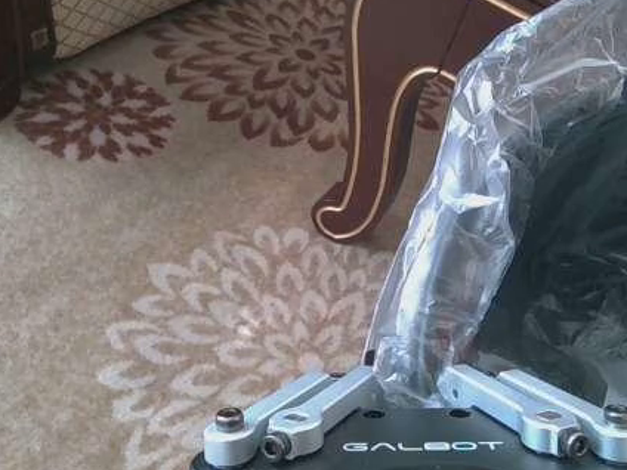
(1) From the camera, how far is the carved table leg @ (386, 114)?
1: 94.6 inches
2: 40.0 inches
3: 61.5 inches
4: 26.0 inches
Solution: 4
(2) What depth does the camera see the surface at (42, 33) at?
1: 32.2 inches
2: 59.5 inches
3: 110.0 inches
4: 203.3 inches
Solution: 1
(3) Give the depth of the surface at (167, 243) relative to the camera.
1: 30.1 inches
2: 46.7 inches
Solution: 1
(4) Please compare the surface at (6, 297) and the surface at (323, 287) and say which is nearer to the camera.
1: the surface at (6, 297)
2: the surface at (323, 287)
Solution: 1
